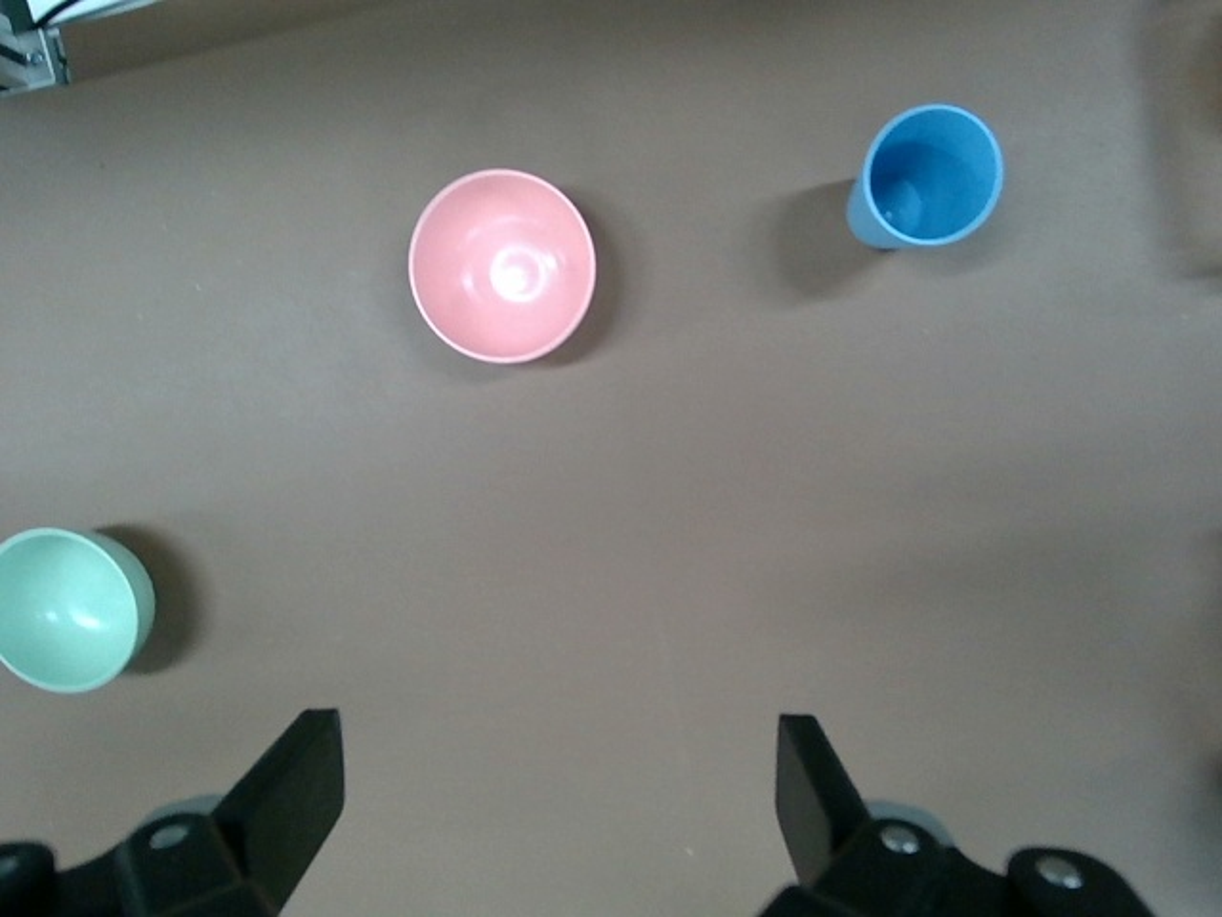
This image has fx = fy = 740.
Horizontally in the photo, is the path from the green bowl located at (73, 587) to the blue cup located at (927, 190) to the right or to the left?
right
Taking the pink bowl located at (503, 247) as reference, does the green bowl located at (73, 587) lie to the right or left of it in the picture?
left
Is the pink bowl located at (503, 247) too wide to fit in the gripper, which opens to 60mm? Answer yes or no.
yes
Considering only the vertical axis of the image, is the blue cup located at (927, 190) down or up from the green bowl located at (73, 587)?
up
